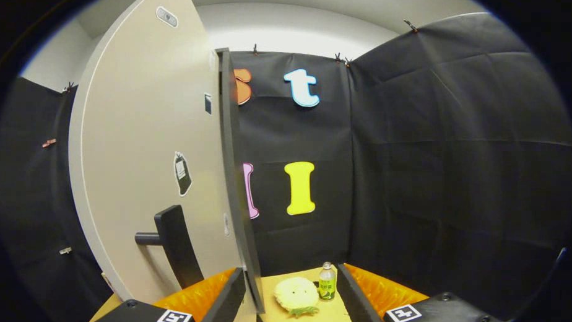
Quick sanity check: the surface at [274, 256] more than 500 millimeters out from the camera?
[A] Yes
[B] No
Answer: [A]
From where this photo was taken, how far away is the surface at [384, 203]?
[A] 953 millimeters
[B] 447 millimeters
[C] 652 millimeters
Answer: [A]
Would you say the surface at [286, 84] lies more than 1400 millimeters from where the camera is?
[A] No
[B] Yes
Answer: [A]
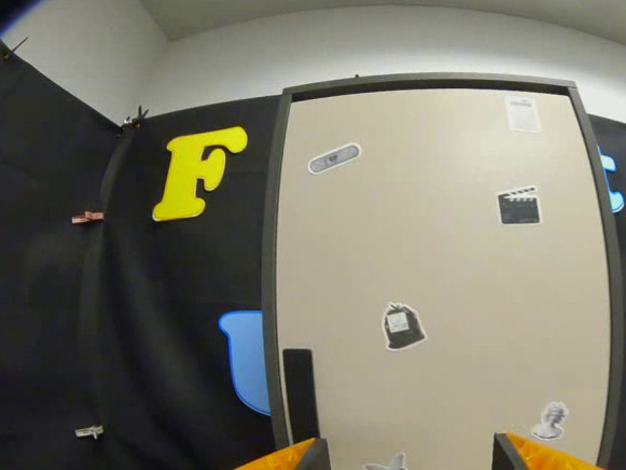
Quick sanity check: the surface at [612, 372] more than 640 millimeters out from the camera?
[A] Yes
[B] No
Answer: [B]
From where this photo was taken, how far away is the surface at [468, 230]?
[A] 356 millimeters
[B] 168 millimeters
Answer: [A]
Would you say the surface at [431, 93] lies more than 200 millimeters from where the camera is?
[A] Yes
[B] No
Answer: [A]
